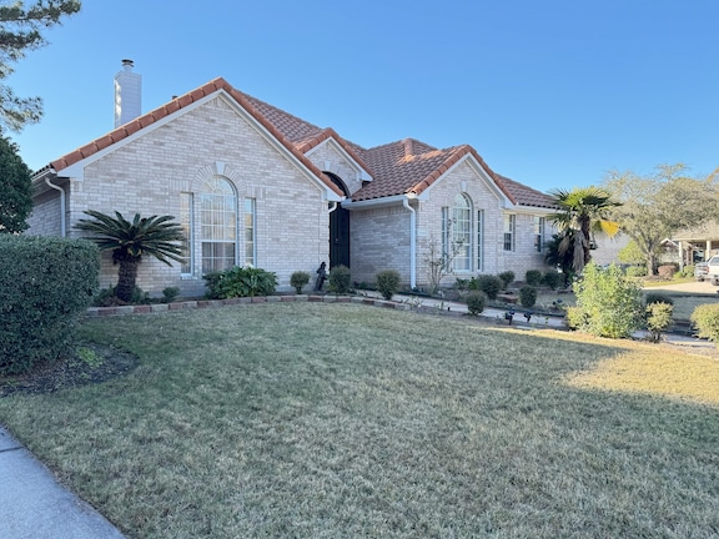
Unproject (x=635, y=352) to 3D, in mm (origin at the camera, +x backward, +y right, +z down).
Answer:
(-7647, 4625, 1385)

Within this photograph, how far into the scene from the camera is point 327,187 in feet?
47.2

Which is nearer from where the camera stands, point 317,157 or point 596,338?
point 596,338

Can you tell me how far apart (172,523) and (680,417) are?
15.8ft

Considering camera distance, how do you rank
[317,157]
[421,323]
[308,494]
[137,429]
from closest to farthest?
1. [308,494]
2. [137,429]
3. [421,323]
4. [317,157]

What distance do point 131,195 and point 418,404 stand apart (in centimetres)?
929

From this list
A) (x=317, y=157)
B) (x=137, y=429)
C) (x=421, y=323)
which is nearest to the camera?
(x=137, y=429)

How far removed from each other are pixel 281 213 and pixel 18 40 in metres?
10.1

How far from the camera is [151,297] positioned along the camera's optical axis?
1104 cm

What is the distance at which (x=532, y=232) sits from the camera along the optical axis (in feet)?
68.8

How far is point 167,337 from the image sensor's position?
23.7 feet

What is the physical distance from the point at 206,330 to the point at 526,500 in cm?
607

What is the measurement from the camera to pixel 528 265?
20706 millimetres

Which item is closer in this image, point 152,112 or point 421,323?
point 421,323

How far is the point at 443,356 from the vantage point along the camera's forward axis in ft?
22.4

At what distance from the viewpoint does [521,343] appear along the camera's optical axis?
26.1ft

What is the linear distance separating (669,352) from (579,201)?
38.0 ft

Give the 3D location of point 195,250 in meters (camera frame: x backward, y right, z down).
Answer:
(-11.92, -4.42, -0.53)

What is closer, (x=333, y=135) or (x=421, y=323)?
(x=421, y=323)

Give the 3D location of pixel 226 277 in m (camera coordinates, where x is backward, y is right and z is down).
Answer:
(-11.57, -3.47, 0.20)

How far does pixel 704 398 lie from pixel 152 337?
7.58m

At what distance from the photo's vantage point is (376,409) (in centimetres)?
464

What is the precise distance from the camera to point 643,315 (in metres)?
8.87
